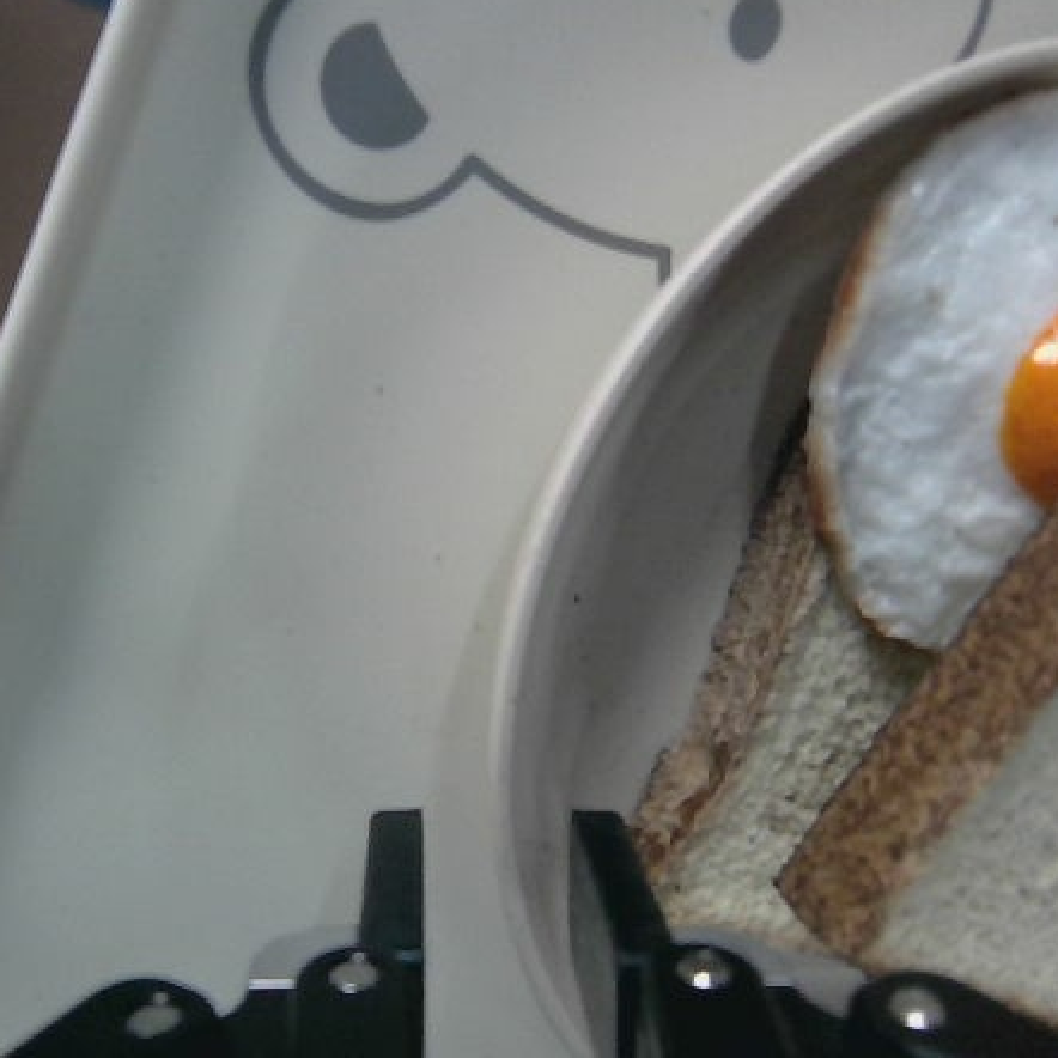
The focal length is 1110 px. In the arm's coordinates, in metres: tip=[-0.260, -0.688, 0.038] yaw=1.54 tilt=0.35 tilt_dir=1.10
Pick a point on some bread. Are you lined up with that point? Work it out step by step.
Bread: at (989, 853)
Going straight down, the gripper lands at: (421, 775)
Offset right in the picture ≈ 0.069 m
Offset up in the picture ≈ 0.003 m
Picture right, in the arm's axes = (cos(yaw), sin(yaw)) = (cos(1.54), sin(1.54)) = (0.031, 1.000)
Picture up, in the arm's axes = (-sin(yaw), cos(yaw)) = (-1.000, 0.031)
Move = offset right × picture right + offset up × picture up = 0.069 × (0.031, 1.000) + 0.003 × (-1.000, 0.031) = (-0.001, 0.069) m
Goal = tip + move = (-0.260, -0.688) + (-0.001, 0.069) = (-0.261, -0.619) m
Distance to move = √((-0.001)² + 0.069²) = 0.069 m
Lined up (within 0.02 m)? 0.069 ≥ 0.02, so no
